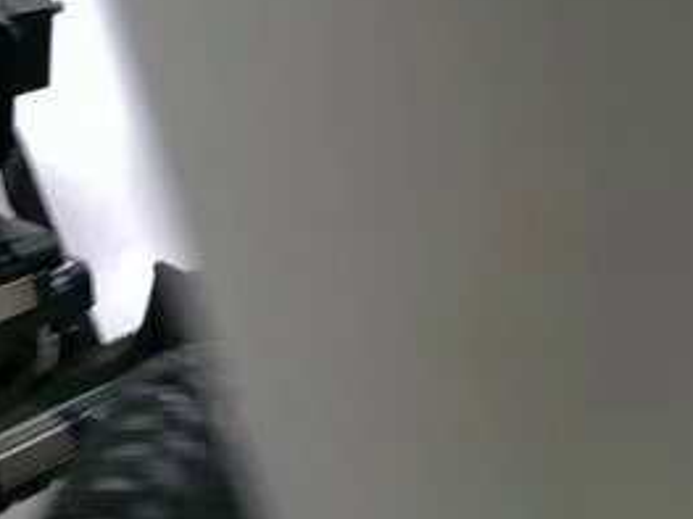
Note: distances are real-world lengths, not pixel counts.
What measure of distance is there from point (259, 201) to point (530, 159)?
0.01 metres

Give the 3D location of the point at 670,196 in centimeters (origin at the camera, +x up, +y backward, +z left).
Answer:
(0.3, -5.0, -1.5)

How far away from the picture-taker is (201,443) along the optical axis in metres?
0.08

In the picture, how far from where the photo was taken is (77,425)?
8.98 inches

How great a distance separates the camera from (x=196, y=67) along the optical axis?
5.4 cm

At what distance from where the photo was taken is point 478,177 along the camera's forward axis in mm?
50

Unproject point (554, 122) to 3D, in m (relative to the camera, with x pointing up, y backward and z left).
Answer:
(0.006, -0.048, -0.009)

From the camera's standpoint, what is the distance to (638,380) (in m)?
0.05

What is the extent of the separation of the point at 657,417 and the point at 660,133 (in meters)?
0.02

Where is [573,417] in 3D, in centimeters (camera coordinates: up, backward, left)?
(-0.8, -5.6, -1.2)

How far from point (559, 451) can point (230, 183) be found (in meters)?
0.02

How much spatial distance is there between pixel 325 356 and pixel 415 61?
1.8 cm

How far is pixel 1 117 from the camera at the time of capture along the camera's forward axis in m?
0.21

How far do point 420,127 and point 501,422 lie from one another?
1.7cm

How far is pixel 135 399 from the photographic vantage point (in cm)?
8.7

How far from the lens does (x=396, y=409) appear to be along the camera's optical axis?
0.192ft

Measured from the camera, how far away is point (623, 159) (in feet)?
0.16
